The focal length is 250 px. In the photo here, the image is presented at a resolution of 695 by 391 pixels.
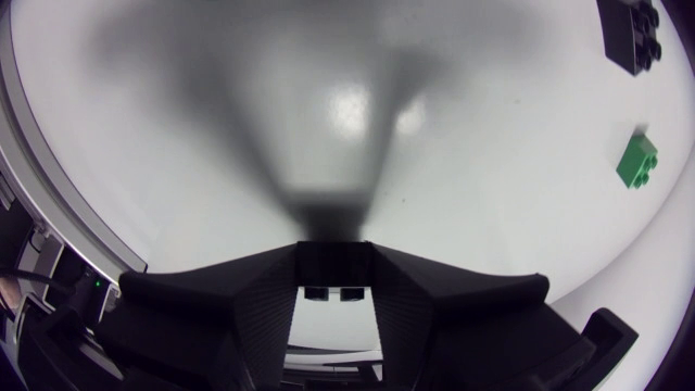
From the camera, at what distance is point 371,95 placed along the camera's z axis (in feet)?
0.234

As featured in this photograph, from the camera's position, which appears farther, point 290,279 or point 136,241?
point 136,241

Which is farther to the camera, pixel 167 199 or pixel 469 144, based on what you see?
pixel 167 199

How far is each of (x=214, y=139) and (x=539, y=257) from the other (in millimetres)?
260

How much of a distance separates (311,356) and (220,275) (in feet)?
3.058

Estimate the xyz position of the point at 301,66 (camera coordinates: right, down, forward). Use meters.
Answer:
(-0.011, -0.033, 0.065)

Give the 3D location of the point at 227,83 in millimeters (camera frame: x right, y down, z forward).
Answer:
(-35, -31, 67)

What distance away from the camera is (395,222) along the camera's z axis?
117 mm

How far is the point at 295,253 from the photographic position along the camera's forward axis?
106 mm

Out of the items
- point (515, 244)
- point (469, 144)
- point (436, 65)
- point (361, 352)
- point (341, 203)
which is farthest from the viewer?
point (361, 352)

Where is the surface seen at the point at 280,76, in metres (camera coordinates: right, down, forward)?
(-0.017, -0.032, 0.067)

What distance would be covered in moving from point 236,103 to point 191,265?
0.515ft

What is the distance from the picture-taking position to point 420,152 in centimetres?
8.7

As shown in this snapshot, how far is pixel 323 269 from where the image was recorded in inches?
4.19

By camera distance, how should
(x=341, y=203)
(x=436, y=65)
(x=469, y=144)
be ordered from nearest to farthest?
(x=436, y=65) < (x=469, y=144) < (x=341, y=203)

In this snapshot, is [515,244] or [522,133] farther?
[515,244]

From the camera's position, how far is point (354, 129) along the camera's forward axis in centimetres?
8.1

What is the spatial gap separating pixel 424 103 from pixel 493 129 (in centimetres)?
3.1

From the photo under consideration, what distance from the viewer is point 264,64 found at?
6.4cm

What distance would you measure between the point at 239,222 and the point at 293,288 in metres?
0.044

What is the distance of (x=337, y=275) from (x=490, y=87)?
0.321 ft

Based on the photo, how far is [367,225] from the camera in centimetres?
11.9

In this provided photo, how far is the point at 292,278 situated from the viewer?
0.330 feet
